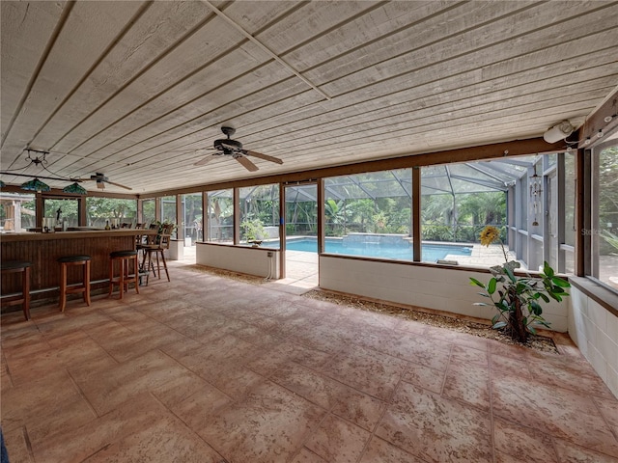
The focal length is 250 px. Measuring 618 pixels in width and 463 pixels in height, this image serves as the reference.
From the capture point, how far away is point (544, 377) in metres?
2.03

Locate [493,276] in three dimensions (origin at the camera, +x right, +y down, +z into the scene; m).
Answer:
(2.21, 0.54, 2.97)

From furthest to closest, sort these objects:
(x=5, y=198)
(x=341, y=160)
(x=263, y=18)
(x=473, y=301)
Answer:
(x=5, y=198)
(x=341, y=160)
(x=473, y=301)
(x=263, y=18)

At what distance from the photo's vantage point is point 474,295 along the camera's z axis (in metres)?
3.36

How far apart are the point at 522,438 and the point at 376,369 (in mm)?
966

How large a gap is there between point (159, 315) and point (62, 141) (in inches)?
101

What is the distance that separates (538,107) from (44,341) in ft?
17.3

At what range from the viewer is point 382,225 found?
9.92m

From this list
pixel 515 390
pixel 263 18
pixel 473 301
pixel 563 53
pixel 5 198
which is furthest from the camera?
pixel 5 198

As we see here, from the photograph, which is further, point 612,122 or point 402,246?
point 402,246

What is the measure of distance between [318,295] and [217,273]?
2962 mm

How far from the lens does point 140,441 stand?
55.6 inches

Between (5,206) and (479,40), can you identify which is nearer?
(479,40)

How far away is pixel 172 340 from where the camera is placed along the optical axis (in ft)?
8.64

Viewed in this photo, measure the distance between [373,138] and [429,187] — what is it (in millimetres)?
6247

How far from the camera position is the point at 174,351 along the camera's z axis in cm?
241

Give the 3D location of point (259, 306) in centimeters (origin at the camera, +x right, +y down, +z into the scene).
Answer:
(-75, 113, 374)

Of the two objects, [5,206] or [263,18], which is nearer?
[263,18]

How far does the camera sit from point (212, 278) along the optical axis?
5.56 meters

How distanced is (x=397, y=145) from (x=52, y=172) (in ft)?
21.8

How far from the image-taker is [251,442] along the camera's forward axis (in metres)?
1.42

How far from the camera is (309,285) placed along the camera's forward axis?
16.2ft

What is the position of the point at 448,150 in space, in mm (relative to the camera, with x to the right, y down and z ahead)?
(1952, -1128, 3469)
